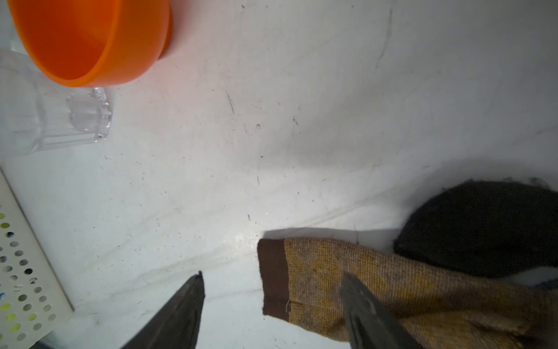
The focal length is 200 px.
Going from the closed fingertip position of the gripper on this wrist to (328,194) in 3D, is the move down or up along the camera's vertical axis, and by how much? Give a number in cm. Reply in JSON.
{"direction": "up", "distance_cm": 3.8}

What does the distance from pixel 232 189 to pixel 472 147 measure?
0.507 feet

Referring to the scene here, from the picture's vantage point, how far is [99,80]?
118 mm

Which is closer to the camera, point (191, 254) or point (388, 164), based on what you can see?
point (388, 164)

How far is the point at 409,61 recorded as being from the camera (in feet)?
0.351

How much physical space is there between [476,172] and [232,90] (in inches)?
6.22

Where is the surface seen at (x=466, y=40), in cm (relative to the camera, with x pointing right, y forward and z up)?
(9.8, 9.8, 6.3)

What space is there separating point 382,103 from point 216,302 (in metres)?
0.214

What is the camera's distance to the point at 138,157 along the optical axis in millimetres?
196

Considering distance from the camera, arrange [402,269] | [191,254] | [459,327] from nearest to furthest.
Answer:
1. [459,327]
2. [402,269]
3. [191,254]

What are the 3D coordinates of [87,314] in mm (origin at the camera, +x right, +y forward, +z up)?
(-286, 303, -204)

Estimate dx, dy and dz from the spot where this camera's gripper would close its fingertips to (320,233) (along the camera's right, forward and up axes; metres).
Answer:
(0.036, 0.048, 0.010)

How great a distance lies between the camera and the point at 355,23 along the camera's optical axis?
11.3 cm

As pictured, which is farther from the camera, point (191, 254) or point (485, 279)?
point (191, 254)

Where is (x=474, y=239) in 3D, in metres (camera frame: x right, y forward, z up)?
(0.107, 0.103, -0.032)

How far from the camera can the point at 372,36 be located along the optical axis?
0.111m

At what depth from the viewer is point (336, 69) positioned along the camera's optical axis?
0.120 metres

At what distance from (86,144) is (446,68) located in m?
0.327

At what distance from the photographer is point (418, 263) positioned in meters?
0.112

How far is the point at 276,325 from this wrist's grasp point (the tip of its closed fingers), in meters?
0.109

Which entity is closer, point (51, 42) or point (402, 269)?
point (402, 269)

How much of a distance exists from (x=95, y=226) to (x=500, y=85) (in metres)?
0.383

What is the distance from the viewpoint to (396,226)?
125 mm

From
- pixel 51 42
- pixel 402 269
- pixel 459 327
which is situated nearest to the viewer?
pixel 459 327

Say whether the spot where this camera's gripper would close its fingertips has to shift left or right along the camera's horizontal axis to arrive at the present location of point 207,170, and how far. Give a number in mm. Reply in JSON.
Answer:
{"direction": "left", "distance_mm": 55}

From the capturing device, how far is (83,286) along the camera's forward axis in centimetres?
29.0
